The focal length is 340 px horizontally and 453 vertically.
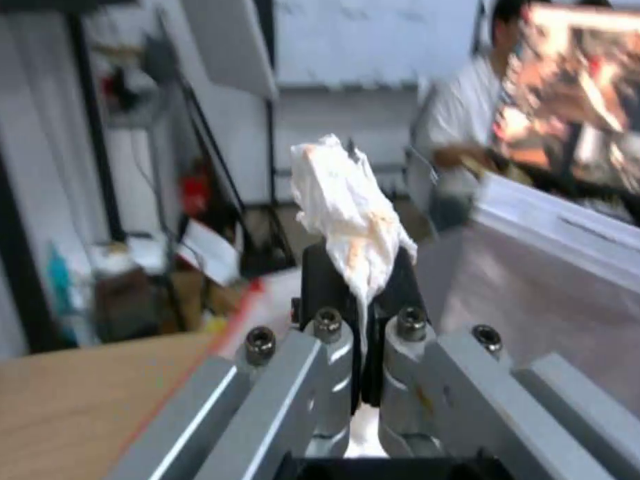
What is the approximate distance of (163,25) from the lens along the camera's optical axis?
2259 mm

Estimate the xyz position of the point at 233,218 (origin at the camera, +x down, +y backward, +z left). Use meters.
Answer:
(-0.120, -2.449, 0.628)

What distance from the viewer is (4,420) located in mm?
488

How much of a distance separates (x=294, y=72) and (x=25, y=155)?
191.1cm

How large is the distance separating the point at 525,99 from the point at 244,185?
2188 millimetres

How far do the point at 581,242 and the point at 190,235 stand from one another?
5.579ft

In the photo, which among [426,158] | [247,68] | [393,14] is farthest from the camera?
[393,14]

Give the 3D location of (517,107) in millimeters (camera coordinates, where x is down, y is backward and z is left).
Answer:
(-318, -1072, -631)

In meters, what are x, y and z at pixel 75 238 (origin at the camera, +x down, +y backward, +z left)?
(-0.003, -1.023, 0.748)

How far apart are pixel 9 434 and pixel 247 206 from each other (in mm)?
2454

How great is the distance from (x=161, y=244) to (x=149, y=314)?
0.343 meters

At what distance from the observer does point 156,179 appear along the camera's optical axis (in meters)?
1.598

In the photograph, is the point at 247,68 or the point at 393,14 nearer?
the point at 247,68

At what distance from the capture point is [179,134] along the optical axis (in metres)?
2.387

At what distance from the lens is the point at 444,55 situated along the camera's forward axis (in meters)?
2.779

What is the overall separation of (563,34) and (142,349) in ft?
4.163

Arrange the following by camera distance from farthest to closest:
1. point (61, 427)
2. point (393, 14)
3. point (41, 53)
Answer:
point (393, 14) > point (41, 53) > point (61, 427)

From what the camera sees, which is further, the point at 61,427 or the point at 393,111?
the point at 393,111

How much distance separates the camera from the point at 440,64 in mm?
2794

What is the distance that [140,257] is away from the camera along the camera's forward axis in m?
1.090

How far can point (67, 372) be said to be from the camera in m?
0.558

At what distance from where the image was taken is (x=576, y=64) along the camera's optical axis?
3.226ft

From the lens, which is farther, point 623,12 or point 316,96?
point 316,96
